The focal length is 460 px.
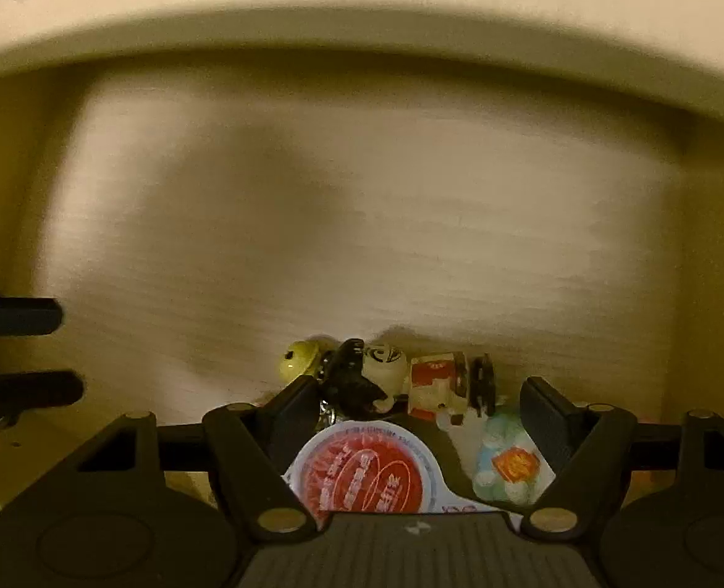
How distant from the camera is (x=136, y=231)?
0.20m

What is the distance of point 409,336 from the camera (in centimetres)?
17.3

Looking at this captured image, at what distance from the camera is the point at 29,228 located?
217 mm

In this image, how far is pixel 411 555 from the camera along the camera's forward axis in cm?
5.2

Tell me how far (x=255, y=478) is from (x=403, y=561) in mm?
30

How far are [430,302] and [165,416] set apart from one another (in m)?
0.13

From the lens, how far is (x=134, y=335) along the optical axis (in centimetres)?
19.5

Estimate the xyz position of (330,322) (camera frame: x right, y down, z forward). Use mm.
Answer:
(-13, 11, 179)

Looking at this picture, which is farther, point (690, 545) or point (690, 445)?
point (690, 445)

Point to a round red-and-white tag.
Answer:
(362, 477)

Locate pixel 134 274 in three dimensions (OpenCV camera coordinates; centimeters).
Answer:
(-10.8, -0.9, 19.7)

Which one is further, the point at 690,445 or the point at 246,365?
the point at 246,365

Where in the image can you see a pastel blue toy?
(509, 467)

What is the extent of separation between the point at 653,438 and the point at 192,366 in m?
0.17

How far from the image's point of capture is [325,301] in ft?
0.59

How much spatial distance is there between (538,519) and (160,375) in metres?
0.18

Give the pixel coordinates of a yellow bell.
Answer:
[300, 357]

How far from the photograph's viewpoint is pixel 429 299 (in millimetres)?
172

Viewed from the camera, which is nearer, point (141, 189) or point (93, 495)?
point (93, 495)

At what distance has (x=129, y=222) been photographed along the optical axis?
200 mm

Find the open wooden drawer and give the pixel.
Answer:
[350, 230]
